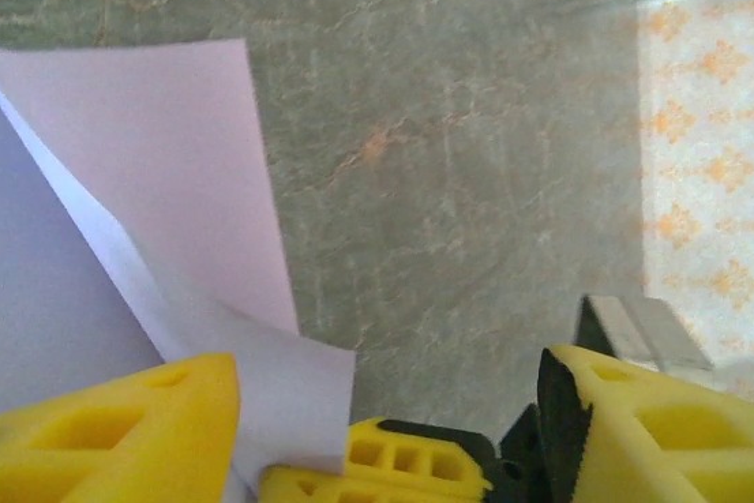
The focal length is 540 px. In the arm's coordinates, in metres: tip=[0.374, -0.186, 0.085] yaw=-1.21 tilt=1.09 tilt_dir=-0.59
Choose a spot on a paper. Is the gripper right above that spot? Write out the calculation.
Paper: at (141, 135)
Going straight down, the gripper lands at: (148, 333)
Gap right in the image ≈ -0.002 m
Gap up in the image ≈ 0.050 m
Image right, in the arm's axes = (cos(yaw), sin(yaw)) = (cos(-1.21), sin(-1.21)) = (0.353, -0.936)
Image up, in the arm's axes = (-sin(yaw), cos(yaw)) = (0.936, 0.353)
Move = gap right * image right + gap up * image up = -0.002 * (0.353, -0.936) + 0.050 * (0.936, 0.353) = (0.046, 0.020) m
Goal = tip + move = (0.374, -0.186) + (0.046, 0.020) = (0.420, -0.166) m
Length of the move = sqrt(0.046^2 + 0.020^2) = 0.050 m
Lined up (within 0.02 m)? 0.050 >= 0.02, so no
